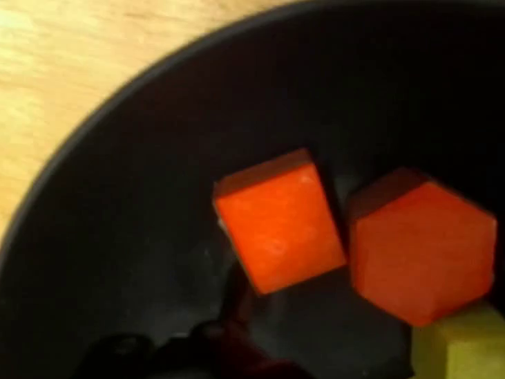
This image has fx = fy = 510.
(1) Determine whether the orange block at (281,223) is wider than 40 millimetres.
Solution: no
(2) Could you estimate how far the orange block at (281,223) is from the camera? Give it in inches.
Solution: 5.3 inches
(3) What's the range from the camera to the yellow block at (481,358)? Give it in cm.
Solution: 13.2 centimetres
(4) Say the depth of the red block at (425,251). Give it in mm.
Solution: 132 millimetres
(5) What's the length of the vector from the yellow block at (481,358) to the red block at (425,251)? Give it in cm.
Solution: 3.1 centimetres
